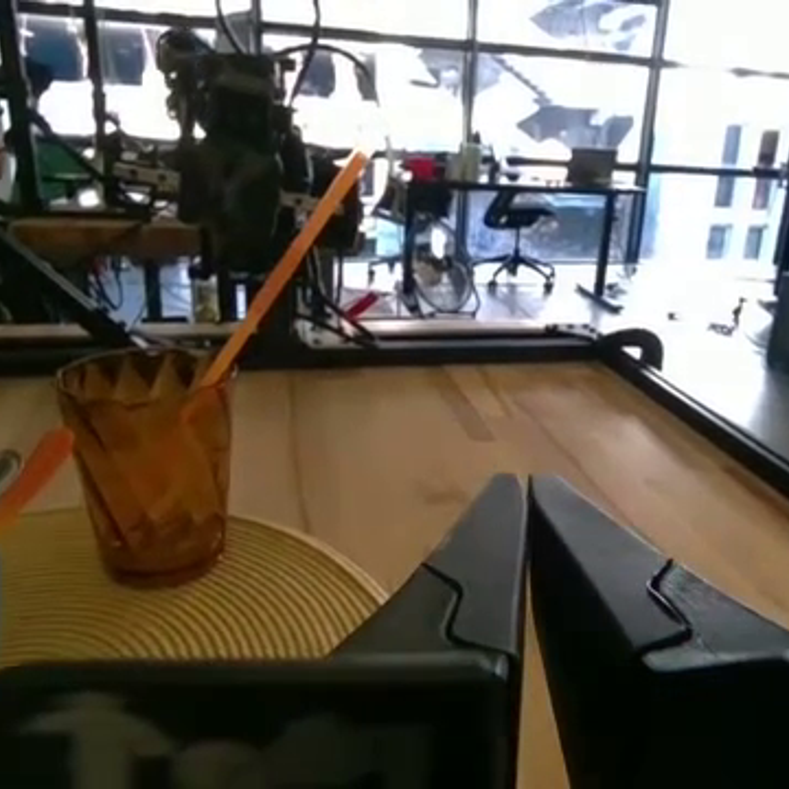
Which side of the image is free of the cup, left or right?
right
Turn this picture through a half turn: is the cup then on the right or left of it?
right
